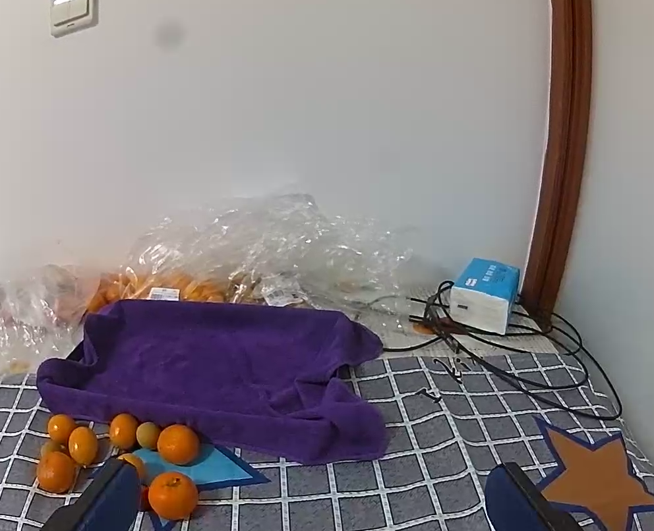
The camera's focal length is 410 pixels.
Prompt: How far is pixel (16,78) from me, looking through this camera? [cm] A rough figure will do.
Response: Estimated at 51 cm.

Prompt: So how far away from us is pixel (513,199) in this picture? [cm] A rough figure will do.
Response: It's 66 cm away.

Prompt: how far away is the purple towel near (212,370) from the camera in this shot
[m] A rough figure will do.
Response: 0.45 m or so.

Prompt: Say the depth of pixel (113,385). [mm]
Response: Roughly 416 mm.

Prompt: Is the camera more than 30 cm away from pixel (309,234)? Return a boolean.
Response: True

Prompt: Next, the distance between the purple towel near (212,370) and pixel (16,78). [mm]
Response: Best guess: 639 mm.

